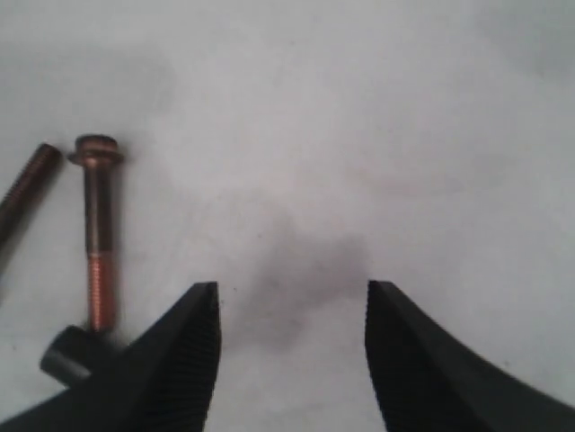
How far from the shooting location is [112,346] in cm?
16.6

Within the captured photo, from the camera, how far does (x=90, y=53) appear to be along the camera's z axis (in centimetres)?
19.2

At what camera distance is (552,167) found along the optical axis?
0.658ft

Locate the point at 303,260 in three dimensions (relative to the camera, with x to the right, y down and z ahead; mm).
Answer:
(6, 26, 182)

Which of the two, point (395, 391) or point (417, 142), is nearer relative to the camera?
point (395, 391)

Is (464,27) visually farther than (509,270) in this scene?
Yes

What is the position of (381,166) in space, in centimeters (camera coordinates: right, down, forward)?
(4.1, -1.4, 19.4)

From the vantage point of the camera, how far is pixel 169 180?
0.605ft

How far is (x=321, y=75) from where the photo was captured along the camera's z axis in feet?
0.660

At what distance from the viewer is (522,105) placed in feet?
0.676

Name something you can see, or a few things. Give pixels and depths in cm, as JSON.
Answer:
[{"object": "copper-coloured flanged bolt", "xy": [93, 225], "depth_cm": 16.6}, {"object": "loose black cylindrical sleeve", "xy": [65, 355], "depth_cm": 15.2}]

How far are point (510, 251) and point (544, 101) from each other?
0.074 meters

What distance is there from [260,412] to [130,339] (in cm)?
5.7

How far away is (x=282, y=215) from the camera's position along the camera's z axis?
0.186m

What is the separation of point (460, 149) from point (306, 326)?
0.103 m

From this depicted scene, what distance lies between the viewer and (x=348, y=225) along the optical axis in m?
0.187

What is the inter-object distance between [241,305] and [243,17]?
0.419 feet

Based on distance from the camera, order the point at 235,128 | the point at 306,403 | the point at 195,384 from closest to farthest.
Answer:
the point at 195,384 < the point at 306,403 < the point at 235,128
